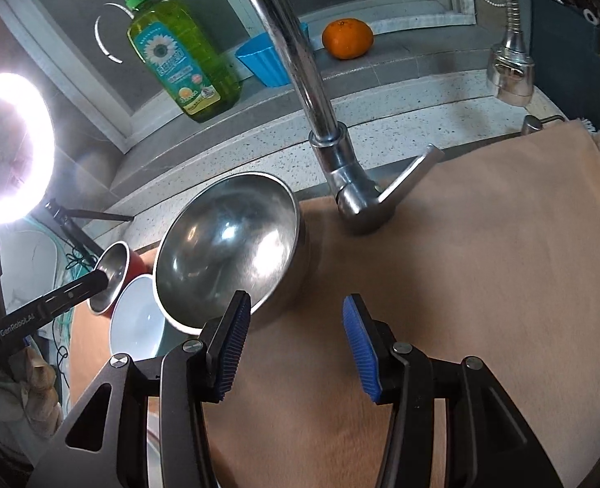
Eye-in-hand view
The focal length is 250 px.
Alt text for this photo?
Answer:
A gripper reaches over a brown-covered counter with a metal bowl, a chrome faucet and an orange fruit on the ledge.
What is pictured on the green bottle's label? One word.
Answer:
Flower
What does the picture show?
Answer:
A two-fingered black gripper with blue pads is above a brown surface near a shiny metal bowl and a chrome faucet, with a green bottle, a blue cup and an orange fruit on the ledge behind.
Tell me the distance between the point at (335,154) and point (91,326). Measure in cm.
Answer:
48.2 cm.
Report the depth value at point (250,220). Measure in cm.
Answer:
22.7 cm.
